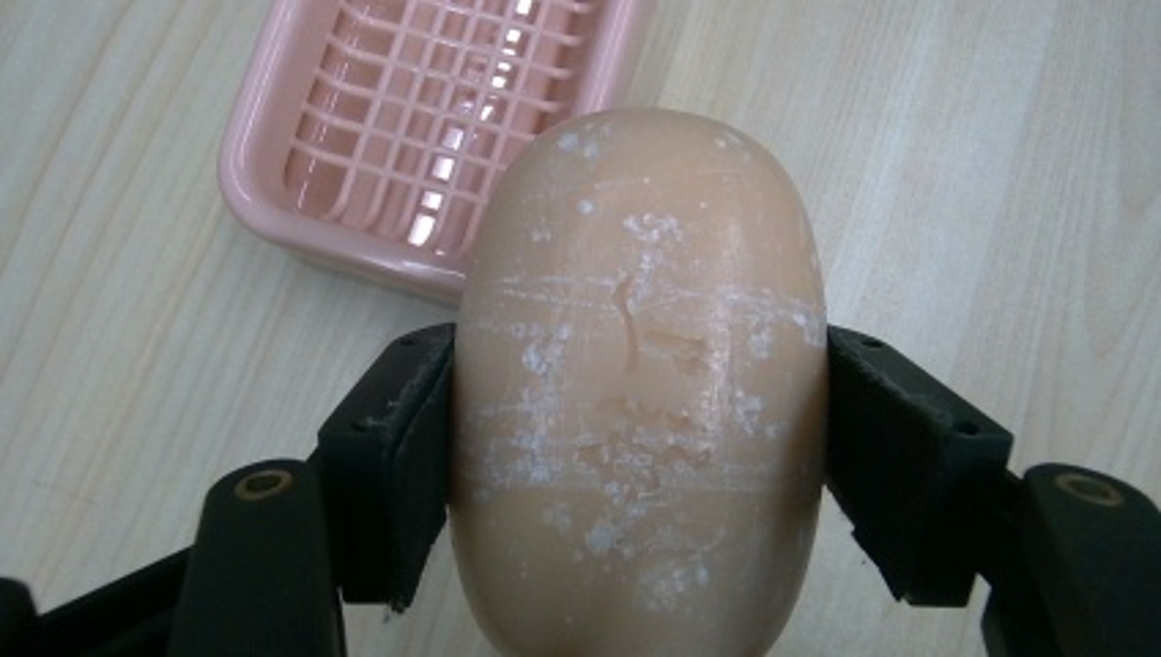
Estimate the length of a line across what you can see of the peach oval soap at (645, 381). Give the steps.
True span ≈ 5.2 cm
Opposite edges: (455, 381), (825, 381)
Span in pixels = 825 − 455 = 370 px
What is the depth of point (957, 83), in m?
0.175
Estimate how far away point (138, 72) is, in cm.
17.5
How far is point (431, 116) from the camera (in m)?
0.160
